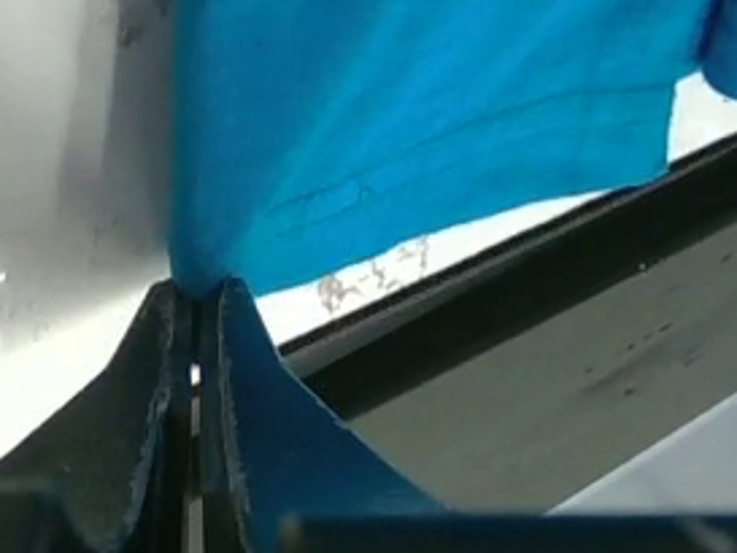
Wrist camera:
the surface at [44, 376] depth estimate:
15.3cm.
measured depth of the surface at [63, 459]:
8.5cm.
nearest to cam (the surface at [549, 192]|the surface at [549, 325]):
The surface at [549, 192].
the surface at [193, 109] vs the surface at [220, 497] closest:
The surface at [220, 497].
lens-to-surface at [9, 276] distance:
13.4cm.
